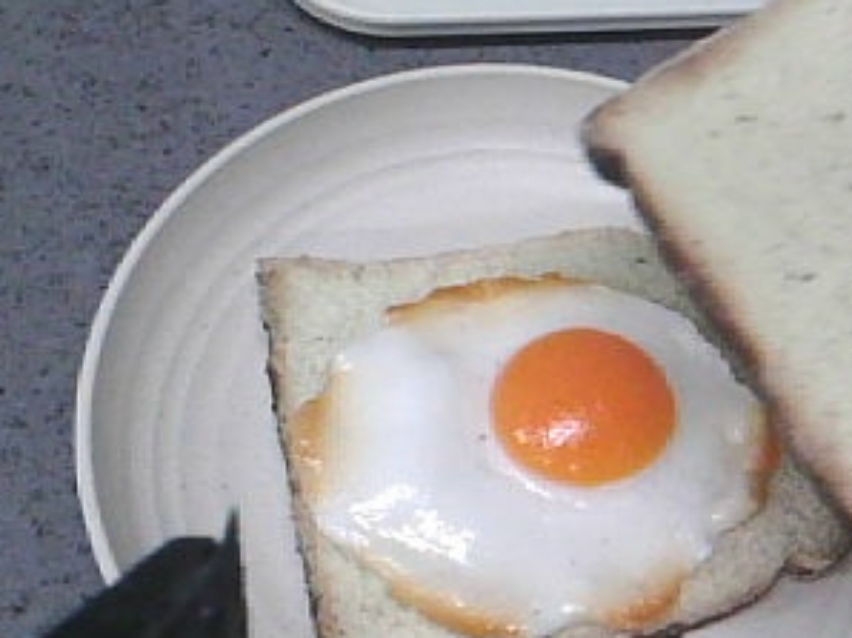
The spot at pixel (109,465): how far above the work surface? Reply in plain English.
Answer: Its height is 0.9 inches.
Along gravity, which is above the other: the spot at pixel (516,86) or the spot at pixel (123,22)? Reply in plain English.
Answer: It's the spot at pixel (516,86).
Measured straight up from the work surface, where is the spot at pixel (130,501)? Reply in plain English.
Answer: Its height is 0.7 inches.
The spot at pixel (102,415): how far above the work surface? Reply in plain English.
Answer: It's 0.9 inches up.
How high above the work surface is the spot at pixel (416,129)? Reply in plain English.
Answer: It's 0.6 inches up.
